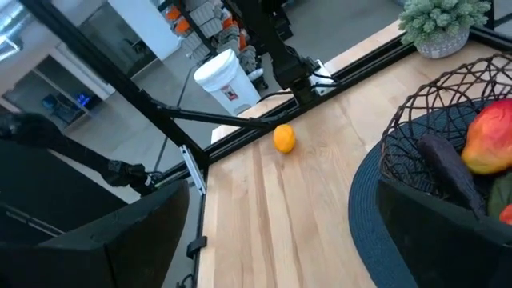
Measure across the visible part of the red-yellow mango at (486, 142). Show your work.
True size ≈ 9.5 cm
Endpoints: (486, 106), (486, 174)
Size in pixels = 174 - 106 = 68 px
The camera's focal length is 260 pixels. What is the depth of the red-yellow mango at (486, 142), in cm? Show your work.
Depth = focal length · true size / size in pixels = 260 · 9.5 / 68 = 36.3 cm
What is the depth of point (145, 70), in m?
5.518
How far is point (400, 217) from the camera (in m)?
0.090
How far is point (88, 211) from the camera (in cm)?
214.2
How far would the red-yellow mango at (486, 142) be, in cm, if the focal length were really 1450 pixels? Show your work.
Depth = focal length · true size / size in pixels = 1450 · 9.5 / 68 = 202.6 cm
